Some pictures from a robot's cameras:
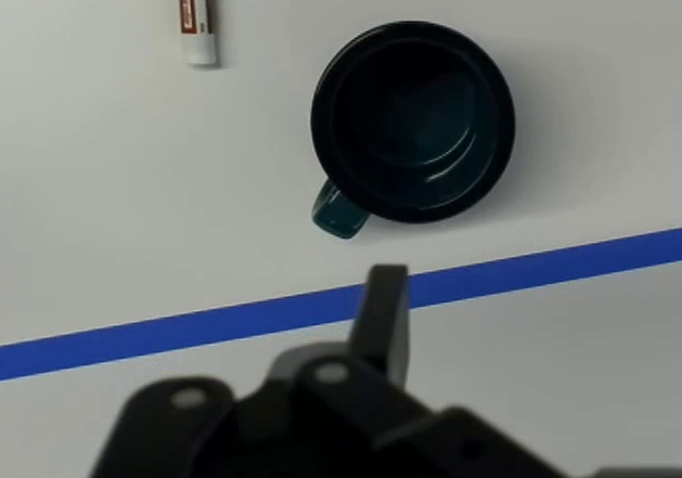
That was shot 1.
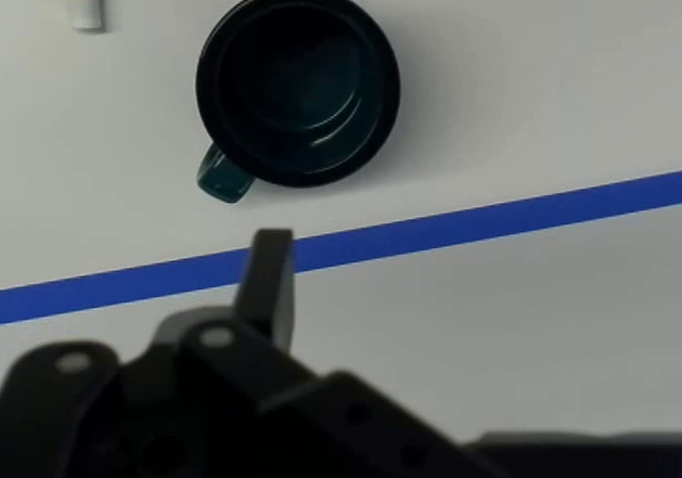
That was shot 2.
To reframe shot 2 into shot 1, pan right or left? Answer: left
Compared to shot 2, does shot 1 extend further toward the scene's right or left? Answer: left
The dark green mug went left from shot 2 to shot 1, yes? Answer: no
